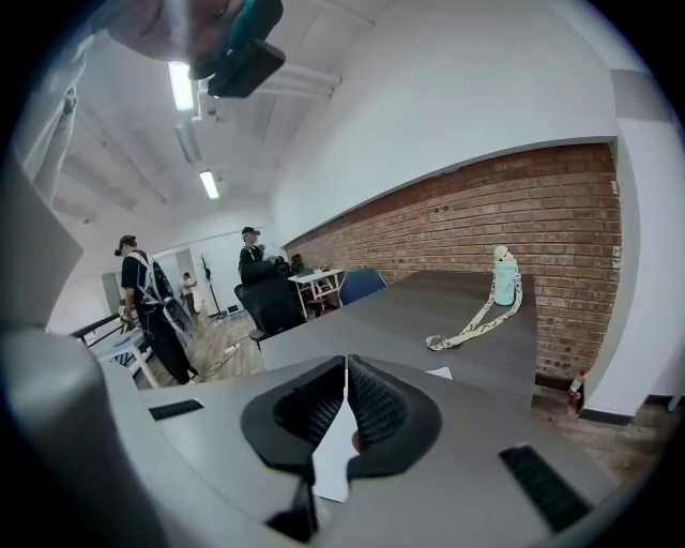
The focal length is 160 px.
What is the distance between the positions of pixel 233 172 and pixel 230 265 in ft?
8.772

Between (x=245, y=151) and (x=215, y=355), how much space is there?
3883mm

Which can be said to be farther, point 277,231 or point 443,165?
point 277,231

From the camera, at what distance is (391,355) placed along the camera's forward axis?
1.521 feet

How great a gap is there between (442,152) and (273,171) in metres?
4.138

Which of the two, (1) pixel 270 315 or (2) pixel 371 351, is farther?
(1) pixel 270 315

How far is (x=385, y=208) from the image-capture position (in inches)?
60.99

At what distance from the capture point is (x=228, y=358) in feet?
6.720

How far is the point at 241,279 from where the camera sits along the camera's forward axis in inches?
60.98

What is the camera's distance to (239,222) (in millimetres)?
4434

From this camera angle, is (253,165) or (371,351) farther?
(253,165)

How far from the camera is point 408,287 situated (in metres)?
1.046

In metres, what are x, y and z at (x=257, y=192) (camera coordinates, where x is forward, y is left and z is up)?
(4.485, 2.742, 2.633)

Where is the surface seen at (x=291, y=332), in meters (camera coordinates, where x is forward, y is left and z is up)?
(0.755, 0.256, -0.286)

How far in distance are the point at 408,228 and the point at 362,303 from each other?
2.928 ft

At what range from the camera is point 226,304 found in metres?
4.330

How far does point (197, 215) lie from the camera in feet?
12.280

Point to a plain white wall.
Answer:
[428,97]
